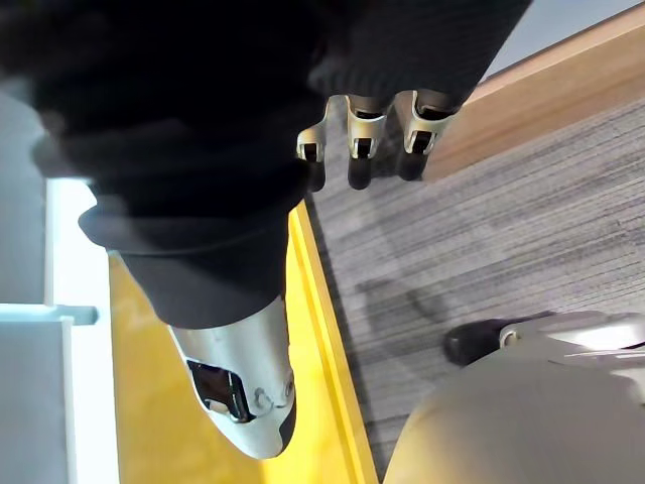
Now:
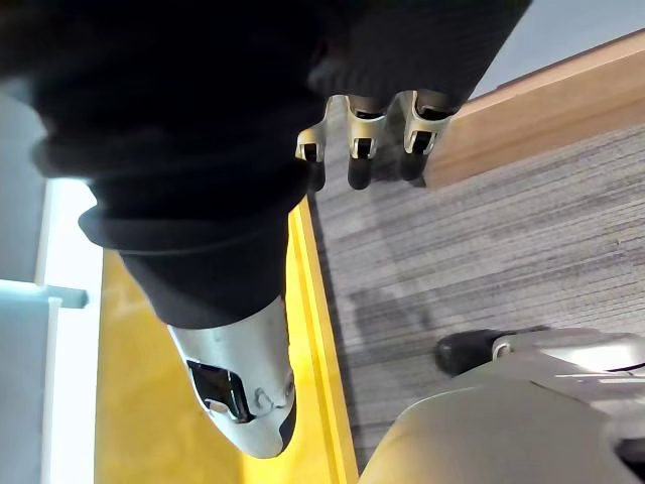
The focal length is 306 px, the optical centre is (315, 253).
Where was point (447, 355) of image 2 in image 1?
[456, 347]
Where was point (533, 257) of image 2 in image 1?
[535, 244]
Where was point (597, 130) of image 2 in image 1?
[591, 110]
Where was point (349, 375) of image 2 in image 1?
[359, 373]
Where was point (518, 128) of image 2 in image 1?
[511, 116]
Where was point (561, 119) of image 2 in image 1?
[555, 103]
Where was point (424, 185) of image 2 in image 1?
[421, 178]
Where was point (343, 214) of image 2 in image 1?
[342, 213]
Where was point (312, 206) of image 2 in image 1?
[311, 207]
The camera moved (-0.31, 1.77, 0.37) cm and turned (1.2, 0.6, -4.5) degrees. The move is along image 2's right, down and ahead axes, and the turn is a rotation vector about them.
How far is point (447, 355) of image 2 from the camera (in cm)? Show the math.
In image 1: (456, 347)
Lens distortion: small
With the camera's turn undone = (456, 347) rotated by (-1.2, -0.6, 4.5) degrees = (445, 364)
Shift in y = 364 - 355 = 9 px, too small to triangulate
Estimated depth ≈ 55.1 cm
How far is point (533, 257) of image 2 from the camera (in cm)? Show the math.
In image 1: (535, 244)
Lens distortion: small
With the camera's turn undone = (535, 244) rotated by (-1.2, -0.6, 4.5) degrees = (530, 267)
Shift in y = 267 - 257 = 10 px
Pixels from centre = 267 - 253 = 14 px
Depth = (focal length · move down - pixels from centre · move ahead) / shift = (306 · 1.77 - 14 · 0.37) / 10 = (541.62 - 5.18) / 10 = 536.44 / 10 = 53.6 cm
